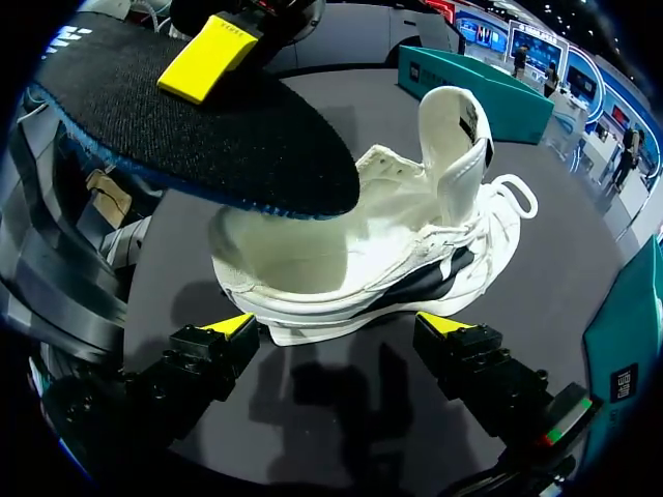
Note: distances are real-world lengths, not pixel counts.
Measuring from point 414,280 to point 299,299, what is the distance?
0.220 feet

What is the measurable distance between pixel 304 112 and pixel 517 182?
0.543 ft

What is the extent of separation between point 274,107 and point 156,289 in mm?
274

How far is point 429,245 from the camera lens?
0.101 m

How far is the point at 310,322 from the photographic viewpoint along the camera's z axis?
133mm

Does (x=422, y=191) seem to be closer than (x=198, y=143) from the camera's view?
No

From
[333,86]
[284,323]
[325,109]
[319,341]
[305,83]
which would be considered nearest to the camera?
[284,323]

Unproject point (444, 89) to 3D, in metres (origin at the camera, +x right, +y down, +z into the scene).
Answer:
(0.055, -0.076, 0.083)

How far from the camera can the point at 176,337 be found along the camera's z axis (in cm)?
6.1

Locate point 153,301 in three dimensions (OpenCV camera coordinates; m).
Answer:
(-0.235, 0.081, 0.201)

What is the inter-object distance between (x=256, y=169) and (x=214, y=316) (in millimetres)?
193

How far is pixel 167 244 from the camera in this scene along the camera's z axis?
0.251 m

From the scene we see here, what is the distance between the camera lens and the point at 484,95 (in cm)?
26.6

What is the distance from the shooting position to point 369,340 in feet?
0.575

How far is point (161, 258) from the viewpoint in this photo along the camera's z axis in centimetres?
23.9

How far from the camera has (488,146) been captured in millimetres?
69

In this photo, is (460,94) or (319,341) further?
(319,341)

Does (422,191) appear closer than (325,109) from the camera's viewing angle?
Yes

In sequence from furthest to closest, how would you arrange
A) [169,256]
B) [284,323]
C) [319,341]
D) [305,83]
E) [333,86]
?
1. [305,83]
2. [333,86]
3. [169,256]
4. [319,341]
5. [284,323]

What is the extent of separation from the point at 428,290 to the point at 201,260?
24.8 cm

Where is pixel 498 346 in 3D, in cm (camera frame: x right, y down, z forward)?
(6.5, 4.4, 6.3)

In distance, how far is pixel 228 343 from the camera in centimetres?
7.4

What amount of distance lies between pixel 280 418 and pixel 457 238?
0.644 feet
